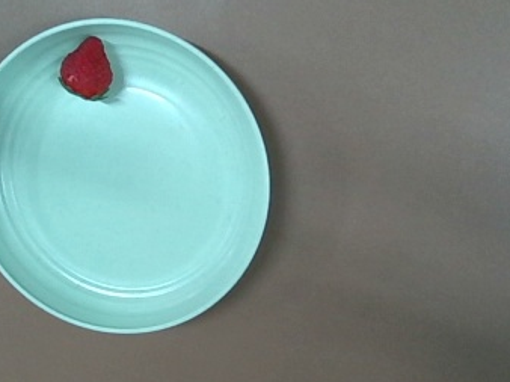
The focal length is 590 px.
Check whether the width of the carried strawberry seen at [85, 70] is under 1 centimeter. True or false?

false

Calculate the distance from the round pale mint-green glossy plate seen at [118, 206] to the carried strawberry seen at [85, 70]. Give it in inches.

3.6 inches

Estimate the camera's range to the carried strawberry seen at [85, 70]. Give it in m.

0.344 meters

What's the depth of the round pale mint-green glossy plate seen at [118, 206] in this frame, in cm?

39.0 centimeters

